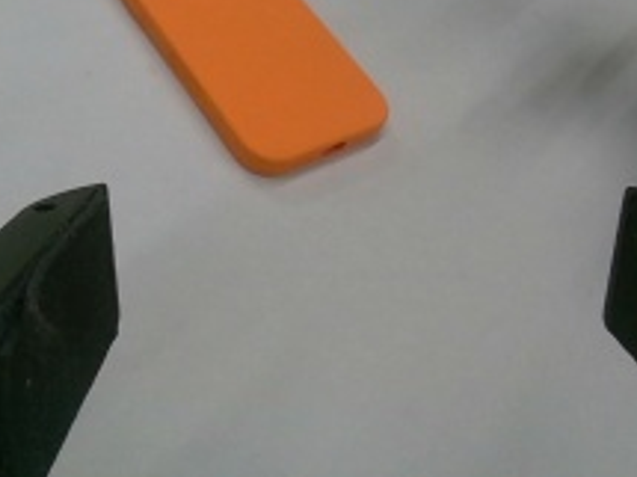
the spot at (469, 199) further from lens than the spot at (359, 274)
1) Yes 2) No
1)

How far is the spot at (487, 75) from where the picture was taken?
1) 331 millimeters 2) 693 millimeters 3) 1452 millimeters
1)

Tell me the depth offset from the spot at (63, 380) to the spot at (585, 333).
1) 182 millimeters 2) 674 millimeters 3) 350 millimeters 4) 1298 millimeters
1)

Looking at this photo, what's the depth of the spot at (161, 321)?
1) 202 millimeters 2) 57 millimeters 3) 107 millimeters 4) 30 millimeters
1)

